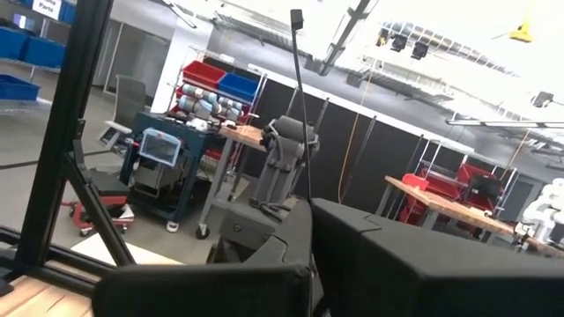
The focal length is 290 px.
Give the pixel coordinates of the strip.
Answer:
[307,190]

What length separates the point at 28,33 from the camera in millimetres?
3053

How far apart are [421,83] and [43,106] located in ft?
17.581

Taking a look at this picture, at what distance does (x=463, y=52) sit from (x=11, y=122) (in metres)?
5.645

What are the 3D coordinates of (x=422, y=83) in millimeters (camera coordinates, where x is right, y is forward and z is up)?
(2175, 4436, 1207)

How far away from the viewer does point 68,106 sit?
1.477 ft

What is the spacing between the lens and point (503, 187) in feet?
12.353

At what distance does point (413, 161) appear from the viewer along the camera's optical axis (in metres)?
4.387

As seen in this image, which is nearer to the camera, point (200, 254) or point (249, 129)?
point (200, 254)

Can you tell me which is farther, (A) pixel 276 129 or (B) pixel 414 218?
(B) pixel 414 218

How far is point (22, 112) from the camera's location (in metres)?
3.740

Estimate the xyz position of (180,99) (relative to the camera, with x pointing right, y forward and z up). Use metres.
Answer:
(-0.862, 2.380, 0.506)

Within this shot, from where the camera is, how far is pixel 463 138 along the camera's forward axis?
15.187 ft

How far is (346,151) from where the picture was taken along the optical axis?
14.478ft

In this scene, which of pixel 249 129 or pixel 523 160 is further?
pixel 523 160

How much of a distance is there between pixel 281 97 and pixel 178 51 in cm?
186.5

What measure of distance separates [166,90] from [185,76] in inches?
36.49

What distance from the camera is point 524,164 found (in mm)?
4398
